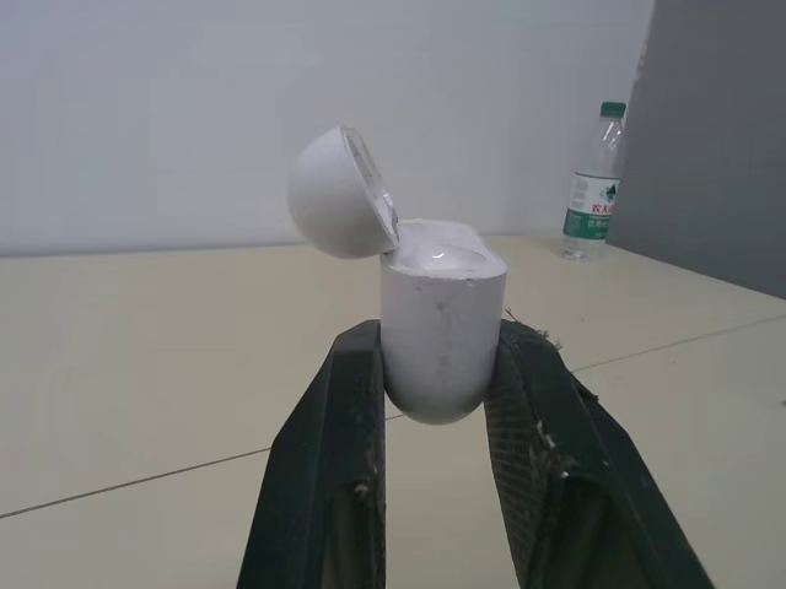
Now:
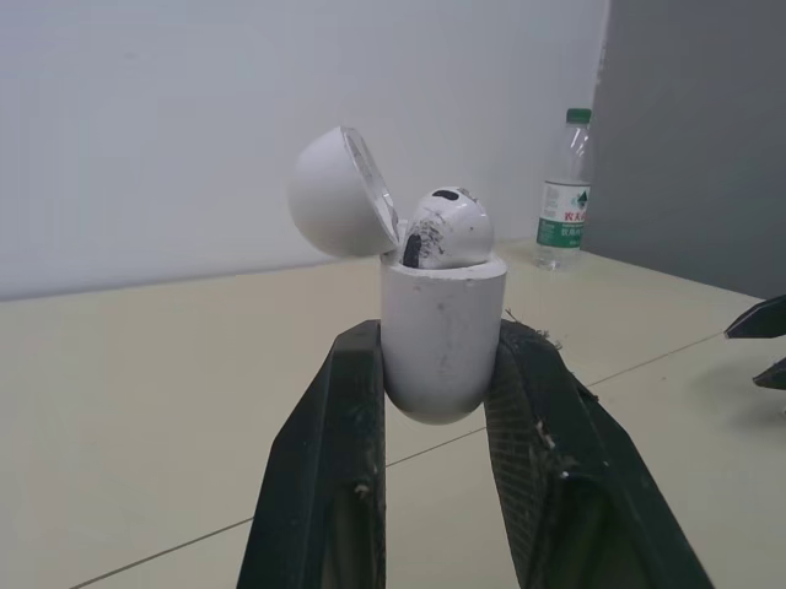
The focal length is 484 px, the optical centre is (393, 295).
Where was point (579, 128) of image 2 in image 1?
[612, 121]
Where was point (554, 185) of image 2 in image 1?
[584, 177]
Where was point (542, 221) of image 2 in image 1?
[569, 212]
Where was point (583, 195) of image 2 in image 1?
[612, 188]
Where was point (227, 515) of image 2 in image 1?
[268, 446]
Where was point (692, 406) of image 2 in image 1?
[699, 390]
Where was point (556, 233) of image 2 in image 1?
[583, 224]
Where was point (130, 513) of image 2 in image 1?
[184, 438]
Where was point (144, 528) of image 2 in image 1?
[196, 450]
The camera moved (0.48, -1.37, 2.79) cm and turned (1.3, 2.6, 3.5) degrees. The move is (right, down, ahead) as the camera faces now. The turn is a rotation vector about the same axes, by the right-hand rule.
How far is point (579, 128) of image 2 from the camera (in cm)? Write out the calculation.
Match in image 1: (612, 121)
Lens distortion: small
Without the rotation = (612, 121) rotated by (-1.3, -2.6, -3.5) degrees = (574, 124)
Parallax in x = 574 - 579 = -5 px, too small to triangulate
Depth by eye ≈ 64.8 cm
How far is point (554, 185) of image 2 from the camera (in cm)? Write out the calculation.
Match in image 1: (584, 177)
Lens distortion: small
Without the rotation = (584, 177) rotated by (-1.3, -2.6, -3.5) degrees = (551, 180)
Parallax in y = 180 - 185 = -5 px, too small to triangulate
Depth by eye ≈ 67.1 cm
